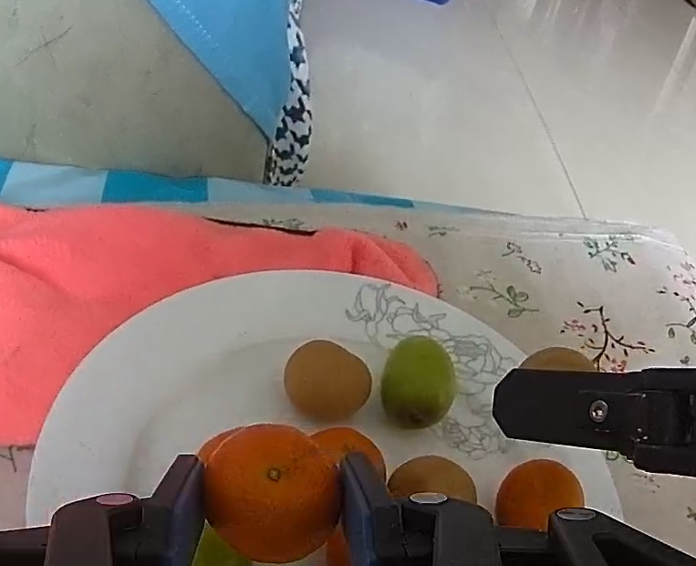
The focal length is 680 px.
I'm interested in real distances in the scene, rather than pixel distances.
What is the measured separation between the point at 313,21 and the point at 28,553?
1452 millimetres

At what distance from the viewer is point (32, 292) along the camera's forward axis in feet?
0.78

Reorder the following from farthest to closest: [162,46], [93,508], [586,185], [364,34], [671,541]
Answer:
[364,34], [586,185], [162,46], [671,541], [93,508]

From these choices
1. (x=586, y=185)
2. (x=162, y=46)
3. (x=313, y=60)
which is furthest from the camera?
(x=313, y=60)

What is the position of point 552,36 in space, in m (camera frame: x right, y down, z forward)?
(0.559, -0.661, 1.695)

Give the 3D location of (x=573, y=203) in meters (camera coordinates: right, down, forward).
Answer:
(0.372, -0.132, 1.075)

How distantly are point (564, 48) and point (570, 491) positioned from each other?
1.66 metres

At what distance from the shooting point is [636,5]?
2289 millimetres

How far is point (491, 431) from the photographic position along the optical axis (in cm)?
25.8

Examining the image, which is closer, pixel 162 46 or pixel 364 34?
pixel 162 46

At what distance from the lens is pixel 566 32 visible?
1768 mm

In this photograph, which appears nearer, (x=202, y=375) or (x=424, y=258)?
(x=202, y=375)

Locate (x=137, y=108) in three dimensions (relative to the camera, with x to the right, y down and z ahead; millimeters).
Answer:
(-109, -93, 338)

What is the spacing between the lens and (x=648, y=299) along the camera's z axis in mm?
357

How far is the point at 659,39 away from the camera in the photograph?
2.02m

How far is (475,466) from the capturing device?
0.810 feet

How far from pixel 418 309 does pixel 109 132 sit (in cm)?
19.3

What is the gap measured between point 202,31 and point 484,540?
285 mm

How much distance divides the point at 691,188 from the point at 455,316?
1.18 m

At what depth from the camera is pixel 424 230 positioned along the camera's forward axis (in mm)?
358

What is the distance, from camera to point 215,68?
0.33m

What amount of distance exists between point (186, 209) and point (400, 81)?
1.01 m

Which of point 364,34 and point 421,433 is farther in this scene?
point 364,34
